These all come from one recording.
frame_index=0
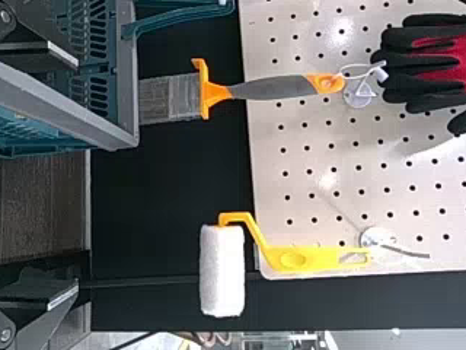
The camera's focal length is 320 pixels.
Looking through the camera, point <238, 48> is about 18.9 in away.
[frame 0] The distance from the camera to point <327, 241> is 15.0 in.
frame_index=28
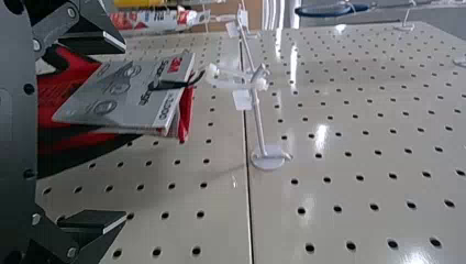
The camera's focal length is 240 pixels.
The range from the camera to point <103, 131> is 6.1 in.
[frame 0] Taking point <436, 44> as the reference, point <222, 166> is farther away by 5.2 in.
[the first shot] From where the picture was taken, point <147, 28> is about 14.3 in away.
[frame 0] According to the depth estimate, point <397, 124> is 15.3 in from the camera.
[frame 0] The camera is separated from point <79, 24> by 14.7 in.
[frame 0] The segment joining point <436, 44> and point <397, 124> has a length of 3.9 in.
